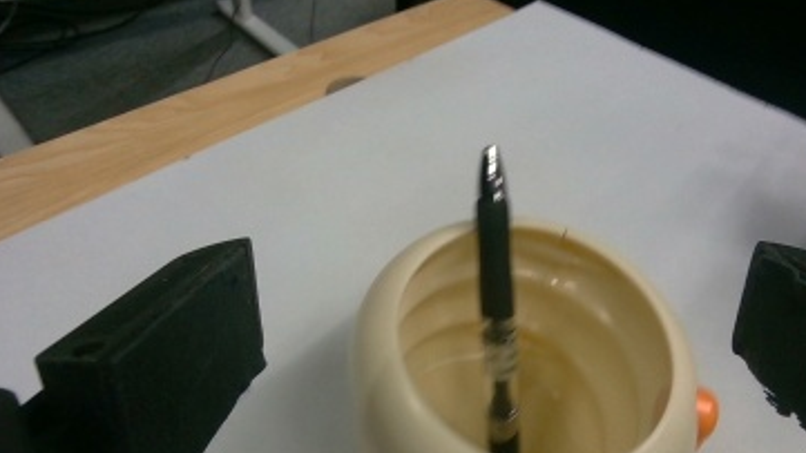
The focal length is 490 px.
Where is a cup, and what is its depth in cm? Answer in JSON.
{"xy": [612, 427], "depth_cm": 18.1}
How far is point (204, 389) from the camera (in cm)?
7.0
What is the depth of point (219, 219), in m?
0.28
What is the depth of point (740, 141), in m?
0.39
